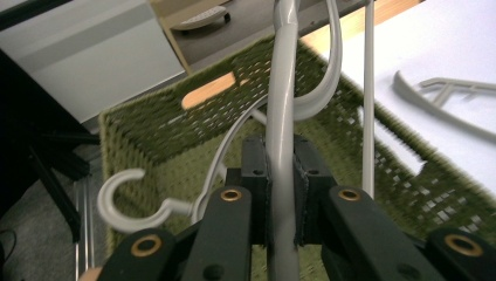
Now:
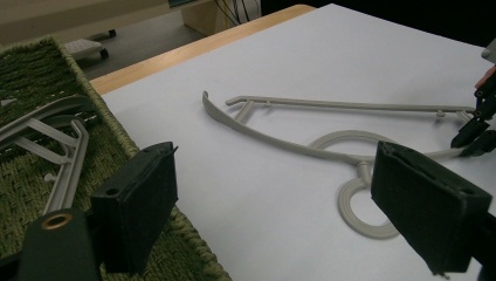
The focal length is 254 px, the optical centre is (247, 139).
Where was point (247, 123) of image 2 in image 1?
[443, 107]
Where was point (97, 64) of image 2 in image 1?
[221, 29]
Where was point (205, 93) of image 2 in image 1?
[398, 72]
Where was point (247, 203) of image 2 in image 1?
hidden
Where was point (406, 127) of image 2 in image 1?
out of view
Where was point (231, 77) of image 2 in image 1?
[414, 54]
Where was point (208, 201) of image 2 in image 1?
hidden
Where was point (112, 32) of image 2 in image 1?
out of view
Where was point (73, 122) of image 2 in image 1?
hidden
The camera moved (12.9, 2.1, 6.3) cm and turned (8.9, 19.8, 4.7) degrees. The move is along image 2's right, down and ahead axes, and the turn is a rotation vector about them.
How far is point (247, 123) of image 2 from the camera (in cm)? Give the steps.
Same point in image 1: (443, 107)
Lens distortion: small
With the camera's turn undone = (443, 107) rotated by (-8.9, -19.8, -4.7) degrees = (327, 139)
Disparity in x = 327 - 247 = 80 px
Pixels from centre = 327 - 247 = 80 px
Depth = (focal length * move right - pixels from centre * move ahead) / disparity = (254 * 12.9 - 80 * 6.3) / 80 = (3276.6 - 504) / 80 = 2772.6 / 80 = 34.7 cm
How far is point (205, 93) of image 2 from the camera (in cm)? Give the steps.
Same point in image 1: (398, 72)
Lens distortion: small
With the camera's turn undone = (398, 72) rotated by (-8.9, -19.8, -4.7) degrees = (290, 112)
Disparity in x = 290 - 205 = 85 px
Pixels from centre = 290 - 247 = 43 px
Depth = (focal length * move right - pixels from centre * move ahead) / disparity = (254 * 12.9 - 43 * 6.3) / 85 = (3276.6 - 270.9) / 85 = 3005.7 / 85 = 35.4 cm
